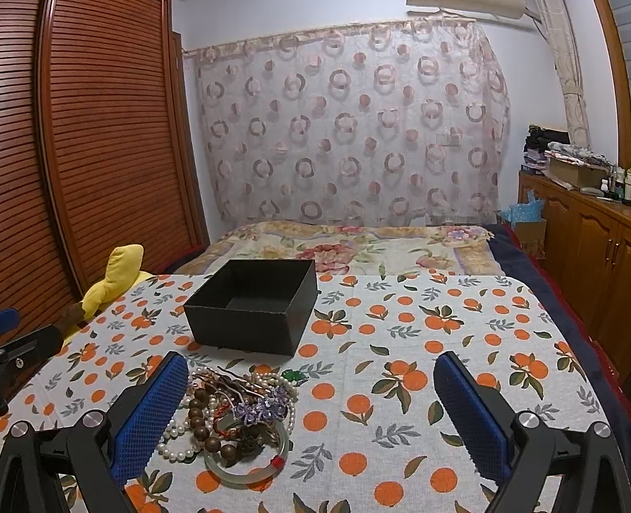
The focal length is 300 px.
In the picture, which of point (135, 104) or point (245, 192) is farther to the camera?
point (245, 192)

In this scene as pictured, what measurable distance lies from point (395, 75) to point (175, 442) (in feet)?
7.325

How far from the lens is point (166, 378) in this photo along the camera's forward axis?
86mm

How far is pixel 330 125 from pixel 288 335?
6.559ft

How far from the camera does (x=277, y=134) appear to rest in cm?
210.4

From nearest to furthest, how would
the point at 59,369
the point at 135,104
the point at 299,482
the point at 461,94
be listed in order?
the point at 299,482 → the point at 59,369 → the point at 135,104 → the point at 461,94

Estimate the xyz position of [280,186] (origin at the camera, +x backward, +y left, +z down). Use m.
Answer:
(-2.255, 0.265, -0.530)

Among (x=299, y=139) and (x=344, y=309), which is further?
(x=299, y=139)

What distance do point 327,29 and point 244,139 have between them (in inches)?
41.50

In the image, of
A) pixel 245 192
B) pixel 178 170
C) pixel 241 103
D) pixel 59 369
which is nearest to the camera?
pixel 59 369

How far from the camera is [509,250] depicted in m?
1.102

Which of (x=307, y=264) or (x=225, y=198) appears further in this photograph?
(x=225, y=198)

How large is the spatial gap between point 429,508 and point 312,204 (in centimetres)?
219.8

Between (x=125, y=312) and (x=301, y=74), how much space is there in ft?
6.717

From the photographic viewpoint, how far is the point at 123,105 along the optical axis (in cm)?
90.1

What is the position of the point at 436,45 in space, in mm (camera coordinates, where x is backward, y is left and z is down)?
(-1622, -846, -1492)

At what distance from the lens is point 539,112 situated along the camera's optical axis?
1602 millimetres

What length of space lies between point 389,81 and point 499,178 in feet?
3.468

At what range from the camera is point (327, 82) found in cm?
190.0

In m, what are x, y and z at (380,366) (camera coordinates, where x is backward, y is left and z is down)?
(-0.286, -0.065, 0.110)

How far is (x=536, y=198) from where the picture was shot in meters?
1.620

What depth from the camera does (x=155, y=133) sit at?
3.670 ft

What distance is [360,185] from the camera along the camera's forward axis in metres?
2.149
